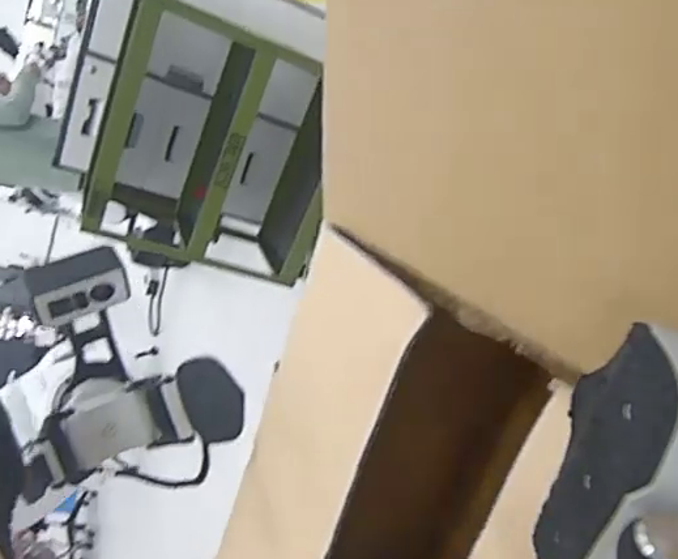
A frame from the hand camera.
### Say which is nearer to the lens: the point at x=63, y=530 or the point at x=97, y=145. Reply in plain English.
The point at x=97, y=145 sits closer.

### How far do you reckon the point at x=132, y=119 is from the point at x=97, y=145? Reply in plain English.
Close to 0.5 ft.

### Find the distance between the point at x=109, y=186 and the point at x=187, y=183. Reply in plain English.
About 0.9 ft, straight-line.

### Looking at this photo, what's the depth of the point at x=187, y=116? Reply in plain English.
I'd say 6.0 ft.

### Farther one, the point at x=187, y=183 or the point at x=596, y=507? Reply in plain English.
The point at x=187, y=183 is deeper.

### i need the depth for the point at x=109, y=186
Reply in plain English.
That's 5.5 ft.

### what is distance of the point at x=132, y=119 to the camera
Reply in plain English.
Looks like 5.8 ft.

### how far the point at x=63, y=530 from the point at x=596, y=507
Reply in plain English.
Straight line: 14.0 ft.

